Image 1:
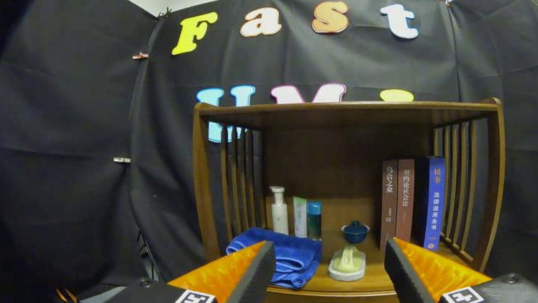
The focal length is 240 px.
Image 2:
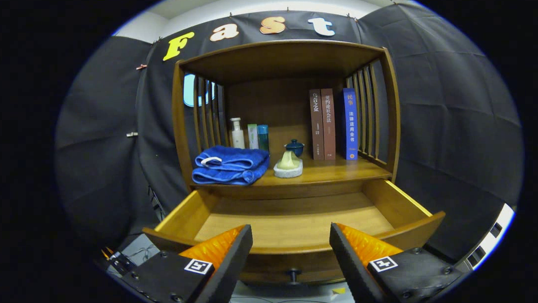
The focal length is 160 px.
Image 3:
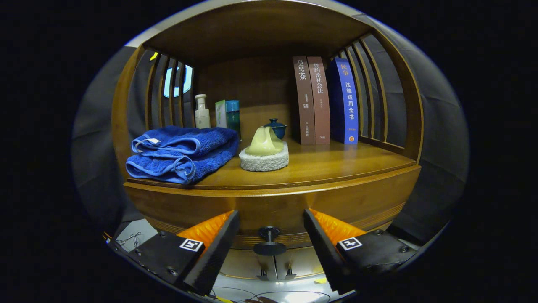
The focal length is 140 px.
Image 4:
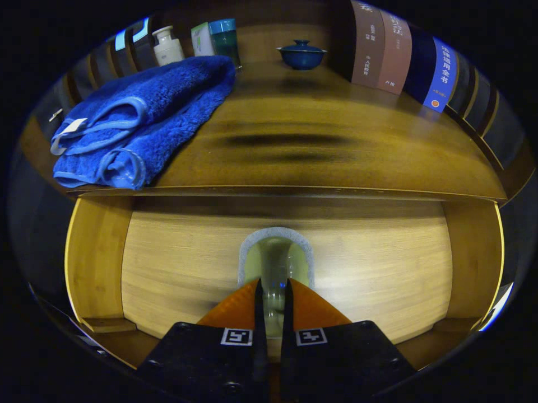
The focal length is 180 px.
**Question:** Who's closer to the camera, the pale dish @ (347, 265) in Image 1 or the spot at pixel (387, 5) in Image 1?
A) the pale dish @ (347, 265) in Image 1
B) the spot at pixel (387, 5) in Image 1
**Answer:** A) the pale dish @ (347, 265) in Image 1

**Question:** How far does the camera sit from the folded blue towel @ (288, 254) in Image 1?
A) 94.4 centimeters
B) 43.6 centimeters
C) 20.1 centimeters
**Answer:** B) 43.6 centimeters

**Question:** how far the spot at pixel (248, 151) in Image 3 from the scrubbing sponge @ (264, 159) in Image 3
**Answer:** 2.7 centimeters

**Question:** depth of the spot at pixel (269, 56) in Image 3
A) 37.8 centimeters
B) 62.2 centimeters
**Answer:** A) 37.8 centimeters

